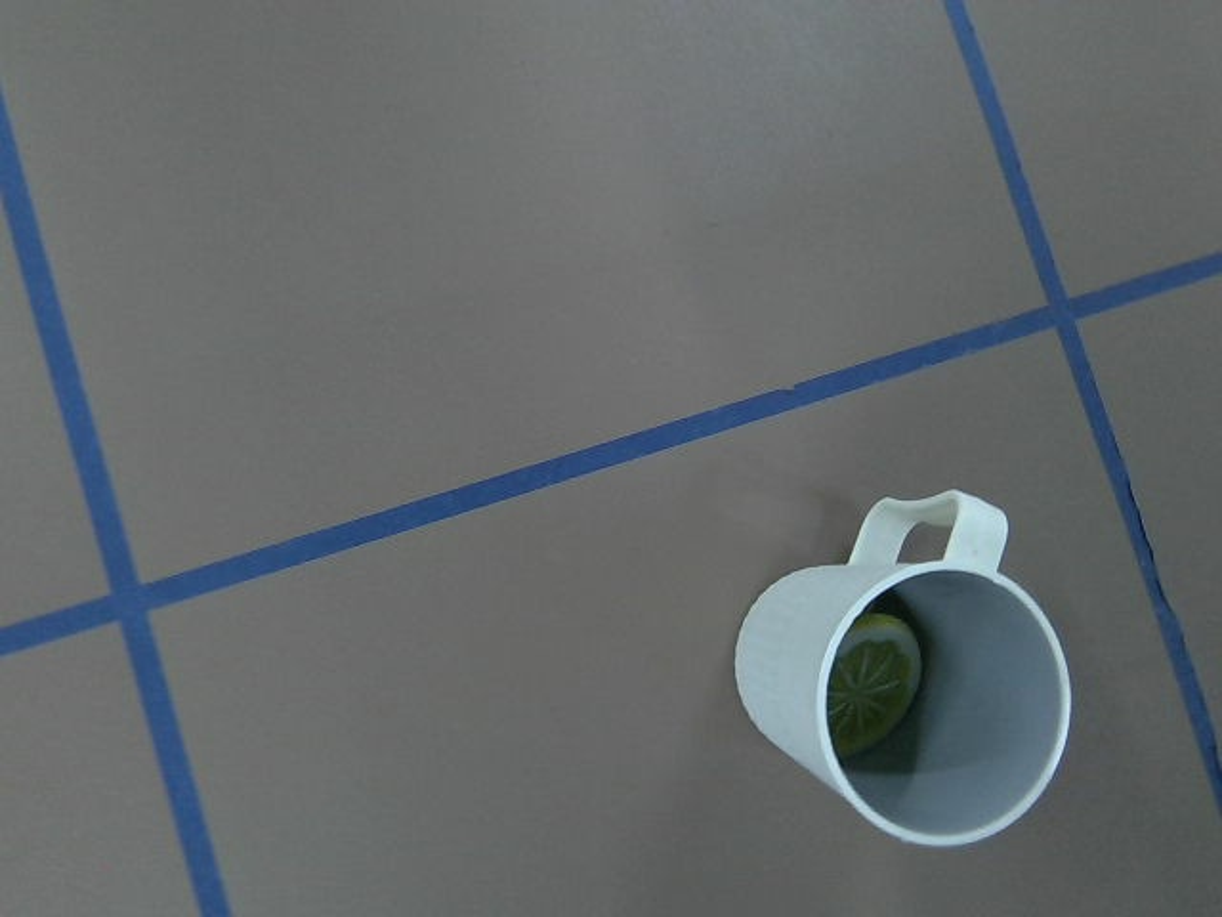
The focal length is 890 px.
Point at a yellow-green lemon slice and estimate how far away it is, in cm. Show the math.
Location: (873, 681)
Opposite edges: (847, 759), (895, 618)
Size in pixels = sqrt((895 - 847)^2 + (759 - 618)^2) = 149 px
Physical size ≈ 5.9 cm
Distance from the camera = focal length * physical size / size in pixels = 890 * 5.9 / 149 = 35.2 cm
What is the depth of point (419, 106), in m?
0.36
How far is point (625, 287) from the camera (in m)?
0.37
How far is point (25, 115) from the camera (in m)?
0.34
